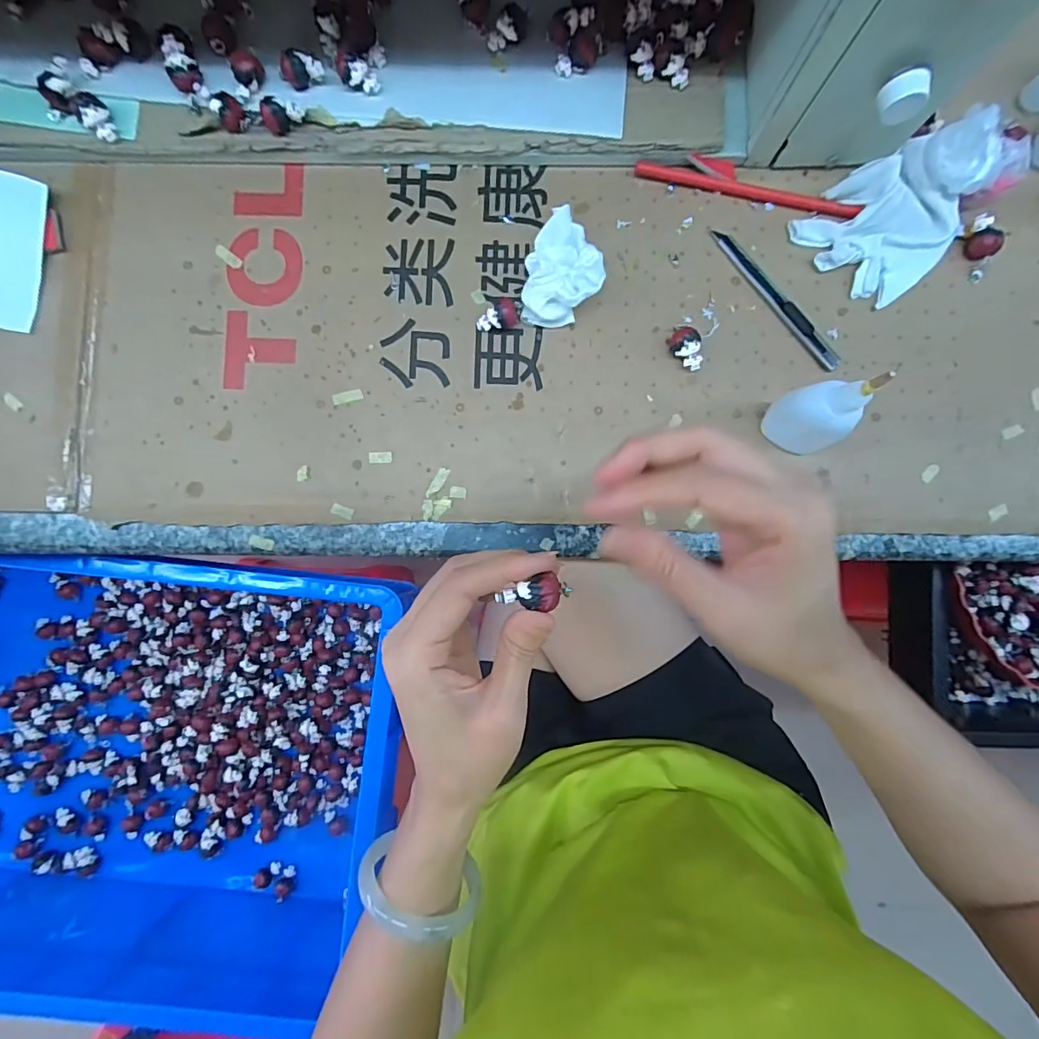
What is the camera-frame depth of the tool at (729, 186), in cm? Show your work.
Edge pixels: (635, 163), (862, 209)
True size across the view ≈ 16.6 cm
Size in the image = √((862 - 635)² + (209 - 163)²) = 232 px
Focal length ≈ 500 px
Distance from the camera = focal length × true size / size in the image = 500 × 16.6 / 232 = 35.8 cm
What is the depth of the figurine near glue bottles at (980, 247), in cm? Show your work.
Edge pixels: (1003, 230), (969, 279)
True size across the view ≈ 4.2 cm
Size in the image = √((1003 - 969)² + (279 - 230)²) = 60 px
Distance from the camera = focal length × true size / size in the image = 500 × 4.2 / 60 = 35.0 cm
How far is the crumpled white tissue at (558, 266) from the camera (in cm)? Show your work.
Edge pixels: (564, 205), (564, 327)
True size across the view ≈ 8.6 cm
Size in the image = 327 - 205 = 122 px
Distance from the camera = focal length × true size / size in the image = 500 × 8.6 / 122 = 35.2 cm
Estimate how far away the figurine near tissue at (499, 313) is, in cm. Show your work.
Edge pixels: (476, 321), (520, 321)
True size across the view ≈ 3.1 cm
Size in the image = 520 - 476 = 44 px
Distance from the camera = focal length × true size / size in the image = 500 × 3.1 / 44 = 35.2 cm
